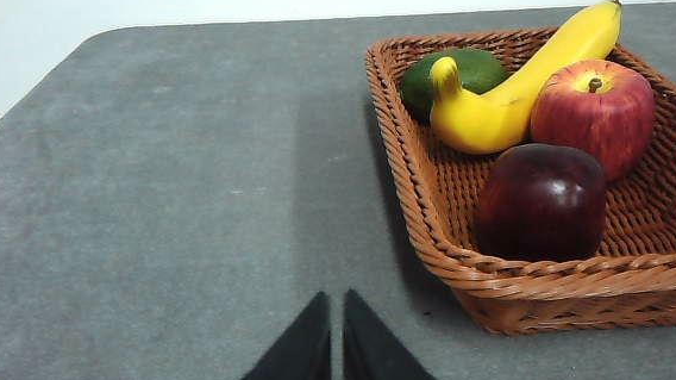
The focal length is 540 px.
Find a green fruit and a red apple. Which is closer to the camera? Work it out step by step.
Green fruit: at (483, 72), depth: about 39.9 cm
Red apple: at (594, 107), depth: about 31.0 cm
Comparison: 31.0 < 39.9
Closer: red apple
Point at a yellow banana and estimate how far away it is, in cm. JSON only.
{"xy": [483, 123], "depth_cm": 34.3}
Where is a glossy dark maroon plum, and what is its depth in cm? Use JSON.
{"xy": [540, 211], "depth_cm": 25.6}
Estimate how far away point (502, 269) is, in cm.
21.3
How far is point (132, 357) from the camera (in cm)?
25.7
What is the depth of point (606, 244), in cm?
30.1
